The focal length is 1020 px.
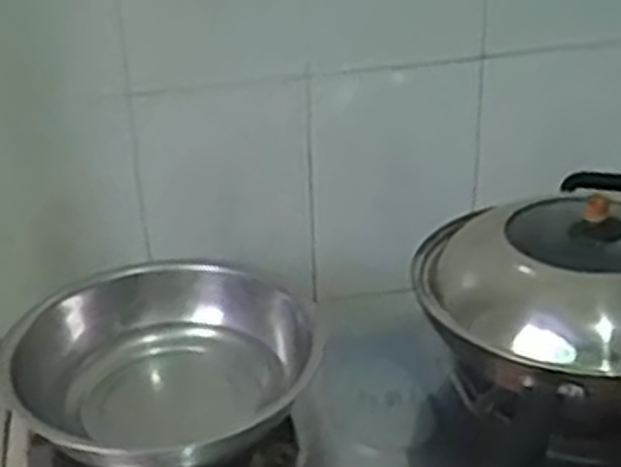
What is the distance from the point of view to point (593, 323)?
3.009 ft

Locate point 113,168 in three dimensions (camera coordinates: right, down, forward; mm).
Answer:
(-233, -76, 1192)

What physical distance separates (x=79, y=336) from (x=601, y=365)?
1.544 feet

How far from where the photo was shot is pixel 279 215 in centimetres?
124.3

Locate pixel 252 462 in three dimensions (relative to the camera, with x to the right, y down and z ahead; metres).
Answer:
(-0.055, 0.216, 0.954)

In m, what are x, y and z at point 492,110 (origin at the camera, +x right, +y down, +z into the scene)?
(0.232, -0.157, 1.325)

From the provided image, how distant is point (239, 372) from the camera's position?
102.8cm

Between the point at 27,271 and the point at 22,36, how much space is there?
308mm

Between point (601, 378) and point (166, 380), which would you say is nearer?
point (601, 378)

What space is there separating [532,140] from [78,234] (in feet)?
2.05

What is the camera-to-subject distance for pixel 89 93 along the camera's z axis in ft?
3.68

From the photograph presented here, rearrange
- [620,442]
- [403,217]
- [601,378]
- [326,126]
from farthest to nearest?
1. [403,217]
2. [326,126]
3. [620,442]
4. [601,378]

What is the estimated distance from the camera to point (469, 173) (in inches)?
57.80

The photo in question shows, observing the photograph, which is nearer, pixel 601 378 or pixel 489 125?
pixel 601 378

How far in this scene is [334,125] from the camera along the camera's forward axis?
1332 mm

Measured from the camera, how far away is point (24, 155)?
1166 mm

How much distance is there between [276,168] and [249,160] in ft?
0.11

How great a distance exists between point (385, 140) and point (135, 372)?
519mm

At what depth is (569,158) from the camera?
146.4cm

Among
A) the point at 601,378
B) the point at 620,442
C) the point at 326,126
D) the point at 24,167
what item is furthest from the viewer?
the point at 326,126

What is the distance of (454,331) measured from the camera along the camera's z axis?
0.94m

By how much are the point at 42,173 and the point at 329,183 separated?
0.43 meters
